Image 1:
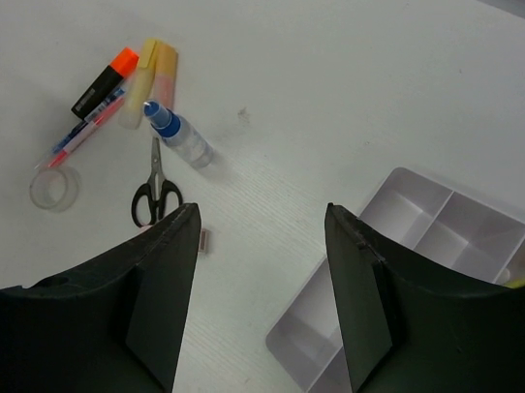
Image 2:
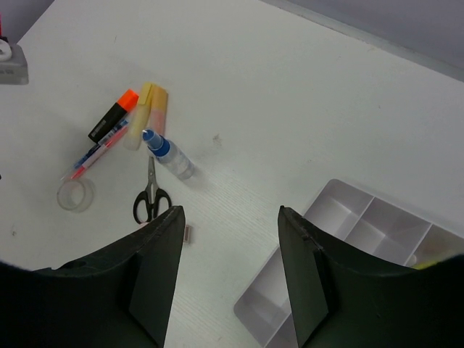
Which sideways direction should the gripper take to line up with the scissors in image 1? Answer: Left
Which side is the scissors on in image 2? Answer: Left
